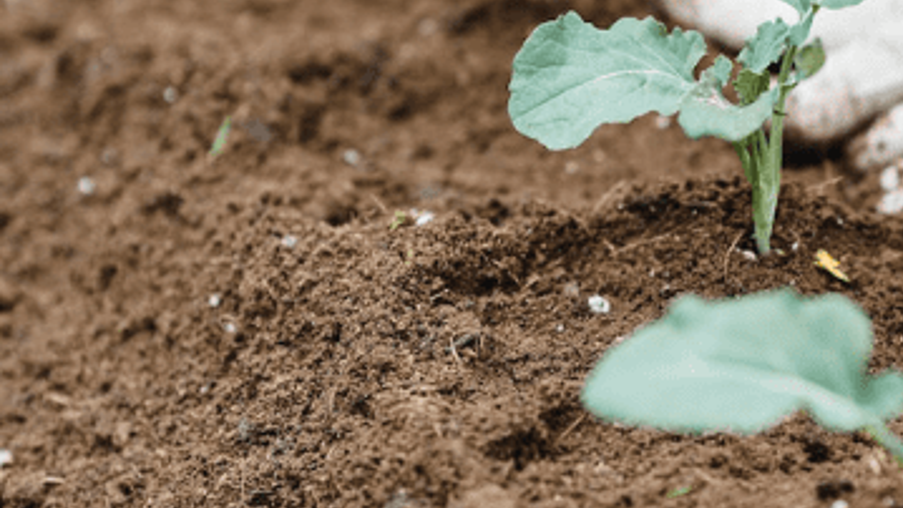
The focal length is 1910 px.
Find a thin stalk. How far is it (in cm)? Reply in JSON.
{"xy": [768, 159], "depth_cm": 68.8}
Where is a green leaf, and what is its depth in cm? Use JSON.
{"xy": [748, 368], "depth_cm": 56.4}
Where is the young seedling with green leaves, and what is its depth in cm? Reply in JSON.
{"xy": [770, 64], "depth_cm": 71.2}
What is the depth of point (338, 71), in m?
0.831
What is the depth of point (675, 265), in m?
0.709
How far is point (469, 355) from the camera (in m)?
0.684
